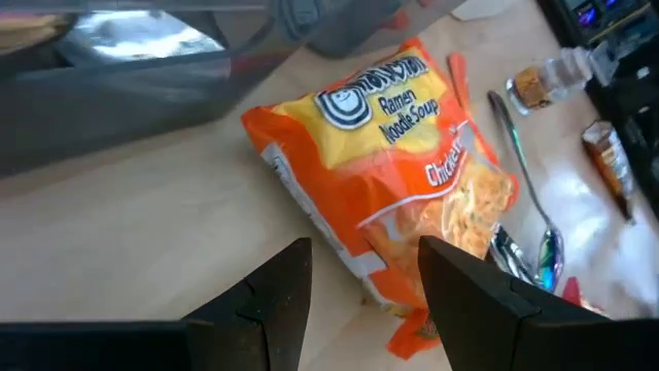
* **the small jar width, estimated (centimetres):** 3
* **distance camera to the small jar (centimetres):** 29
